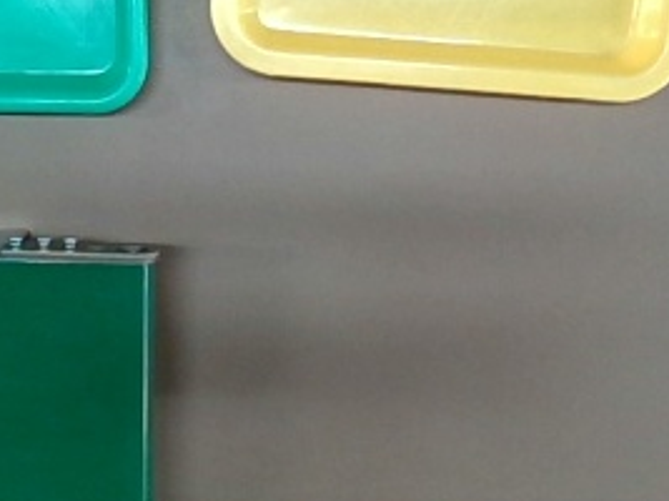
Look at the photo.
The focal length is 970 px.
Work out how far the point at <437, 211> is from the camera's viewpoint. 57.6 cm
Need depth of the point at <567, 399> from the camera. 60.4 cm
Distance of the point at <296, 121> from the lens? 56.1 cm
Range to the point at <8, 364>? 51.4 cm
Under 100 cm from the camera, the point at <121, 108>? Yep
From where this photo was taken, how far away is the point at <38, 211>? 56.6 cm
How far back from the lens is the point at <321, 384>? 59.5 cm
